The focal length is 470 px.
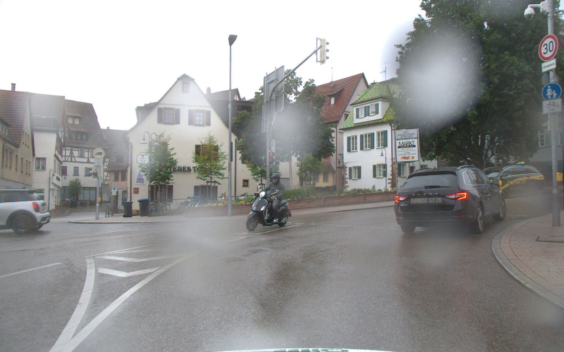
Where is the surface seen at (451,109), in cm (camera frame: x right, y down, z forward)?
(1046, -388, 3016)

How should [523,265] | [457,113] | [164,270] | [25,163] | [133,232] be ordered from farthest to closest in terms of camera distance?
[25,163], [457,113], [133,232], [164,270], [523,265]

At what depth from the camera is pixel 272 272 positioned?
7.28 metres

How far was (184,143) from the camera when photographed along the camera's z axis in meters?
39.7

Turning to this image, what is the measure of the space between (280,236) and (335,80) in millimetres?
59217

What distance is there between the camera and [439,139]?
3229 centimetres

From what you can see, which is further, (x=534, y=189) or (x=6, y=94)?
(x=6, y=94)

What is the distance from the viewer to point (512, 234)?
9.67 meters

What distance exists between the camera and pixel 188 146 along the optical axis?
130 ft

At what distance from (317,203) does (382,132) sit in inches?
1080

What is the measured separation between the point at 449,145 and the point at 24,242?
87.5ft

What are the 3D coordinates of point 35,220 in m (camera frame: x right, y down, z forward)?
(-8.13, 1.47, 15.35)

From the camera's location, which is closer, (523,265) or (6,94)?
(523,265)

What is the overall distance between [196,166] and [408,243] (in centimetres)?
3173

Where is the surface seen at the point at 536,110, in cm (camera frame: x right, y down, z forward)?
(1513, -360, 2871)

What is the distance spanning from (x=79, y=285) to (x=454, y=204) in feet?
23.4

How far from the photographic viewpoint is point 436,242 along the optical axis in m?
9.60

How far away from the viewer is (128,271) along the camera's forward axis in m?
7.63

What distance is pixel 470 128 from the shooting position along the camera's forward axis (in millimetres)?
31437

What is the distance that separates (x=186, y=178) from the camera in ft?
130

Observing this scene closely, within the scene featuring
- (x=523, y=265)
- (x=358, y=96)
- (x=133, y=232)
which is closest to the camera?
(x=523, y=265)

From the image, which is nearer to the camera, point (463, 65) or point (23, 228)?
point (23, 228)

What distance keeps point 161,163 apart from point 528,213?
92.0 ft
